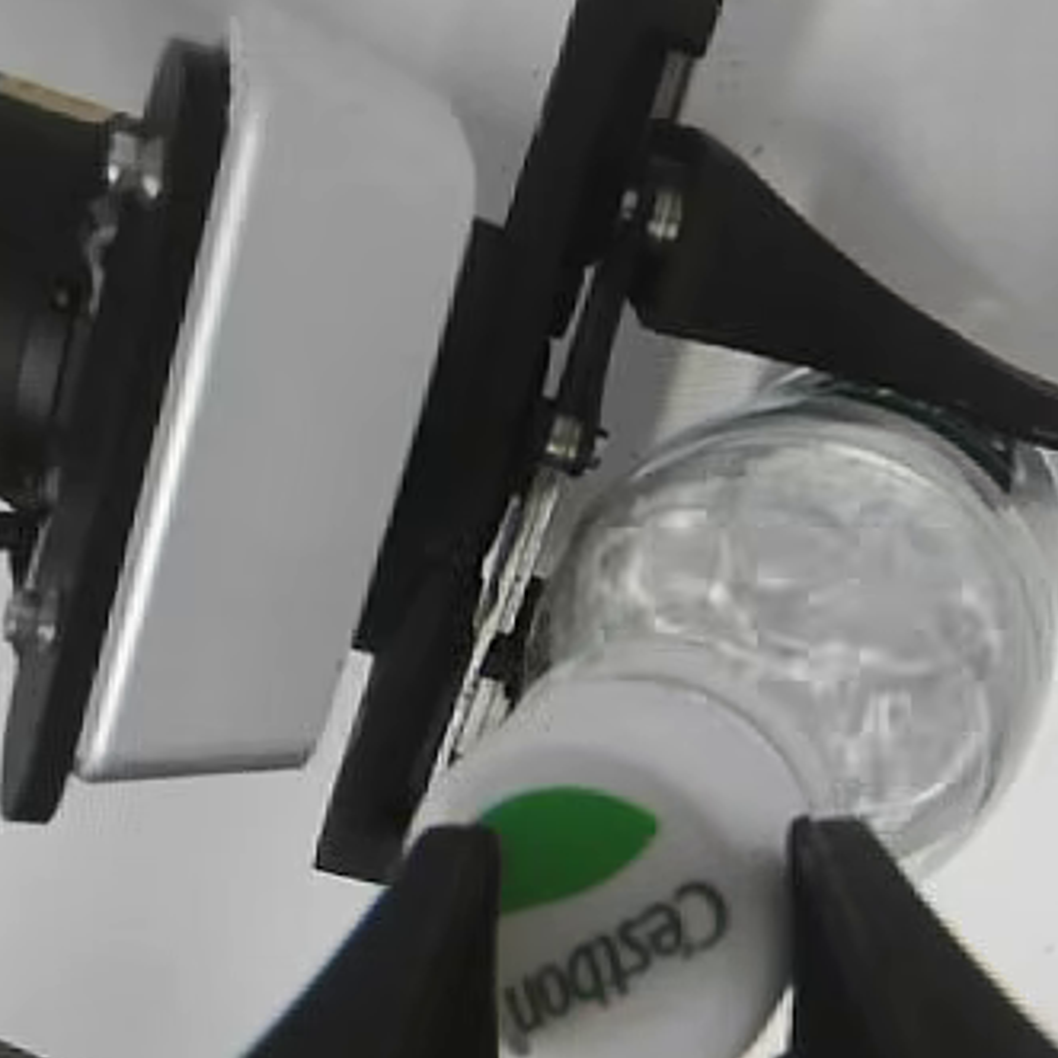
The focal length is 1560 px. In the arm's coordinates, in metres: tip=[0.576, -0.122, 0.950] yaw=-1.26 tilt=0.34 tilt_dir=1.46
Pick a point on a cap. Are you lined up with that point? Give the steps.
Cap: pixel (637, 800)
Spot straight below the gripper: (648, 950)
Offset right in the image ~ 0.001 m
Offset up in the image ~ 0.016 m
Image right, in the arm's axes = (cos(yaw), sin(yaw)) = (cos(-1.26), sin(-1.26)) = (0.306, -0.952)
Image up, in the arm's axes = (-sin(yaw), cos(yaw)) = (0.952, 0.306)
Move = offset right * image right + offset up * image up = 0.001 * (0.306, -0.952) + 0.016 * (0.952, 0.306) = (0.016, 0.004) m
Goal = tip + move = (0.576, -0.122) + (0.016, 0.004) = (0.592, -0.118) m
Length of the move = sqrt(0.016**2 + 0.004**2) = 0.016 m
Lined up (within 0.02 m)? 0.016 < 0.02, so yes
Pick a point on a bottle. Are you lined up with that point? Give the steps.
Bottle: pixel (794, 624)
Spot straight below the gripper: (648, 950)
Offset right in the image ~ 0.003 m
Offset up in the image ~ 0.015 m
Image right, in the arm's axes = (cos(yaw), sin(yaw)) = (cos(-1.26), sin(-1.26)) = (0.306, -0.952)
Image up, in the arm's axes = (-sin(yaw), cos(yaw)) = (0.952, 0.306)
Move = offset right * image right + offset up * image up = 0.003 * (0.306, -0.952) + 0.015 * (0.952, 0.306) = (0.015, 0.002) m
Goal = tip + move = (0.576, -0.122) + (0.015, 0.002) = (0.591, -0.120) m
Length of the move = sqrt(0.015**2 + 0.002**2) = 0.015 m
Lined up (within 0.02 m)? 0.015 < 0.02, so yes
